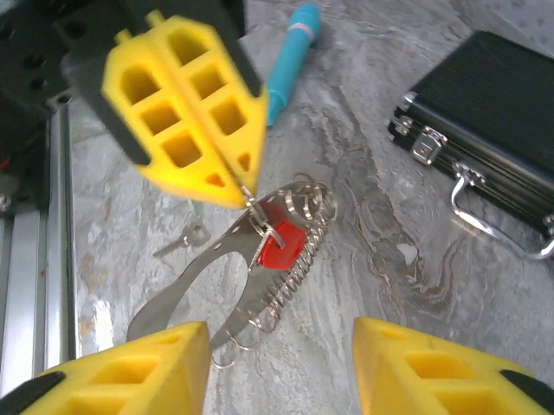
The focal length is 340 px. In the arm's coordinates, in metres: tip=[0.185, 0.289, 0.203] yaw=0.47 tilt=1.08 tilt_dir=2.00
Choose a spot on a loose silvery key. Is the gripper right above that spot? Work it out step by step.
Loose silvery key: pixel (184, 239)
Going straight down, the gripper lands at: (264, 408)
Offset right in the image ≈ -0.076 m
Offset up in the image ≈ 0.136 m
Image right, in the arm's axes = (cos(yaw), sin(yaw)) = (cos(0.47), sin(0.47)) = (0.892, 0.453)
Image up, in the arm's axes = (-sin(yaw), cos(yaw)) = (-0.453, 0.892)
Move = offset right × image right + offset up × image up = -0.076 × (0.892, 0.453) + 0.136 × (-0.453, 0.892) = (-0.129, 0.087) m
New position = tip + move = (0.185, 0.289) + (-0.129, 0.087) = (0.056, 0.376) m
Distance to move = √((-0.129)² + 0.087²) = 0.156 m
Lined up (within 0.02 m)? 0.156 ≥ 0.02, so no
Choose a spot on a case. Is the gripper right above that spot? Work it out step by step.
Case: pixel (485, 104)
Going straight down, the gripper lands at: (264, 408)
Offset right in the image ≈ 0.223 m
Offset up in the image ≈ 0.263 m
Image right, in the arm's axes = (cos(yaw), sin(yaw)) = (cos(0.47), sin(0.47)) = (0.892, 0.453)
Image up, in the arm's axes = (-sin(yaw), cos(yaw)) = (-0.453, 0.892)
Move = offset right × image right + offset up × image up = 0.223 × (0.892, 0.453) + 0.263 × (-0.453, 0.892) = (0.080, 0.336) m
New position = tip + move = (0.185, 0.289) + (0.080, 0.336) = (0.265, 0.625) m
Distance to move = √(0.080² + 0.336²) = 0.345 m
Lined up (within 0.02 m)? 0.345 ≥ 0.02, so no
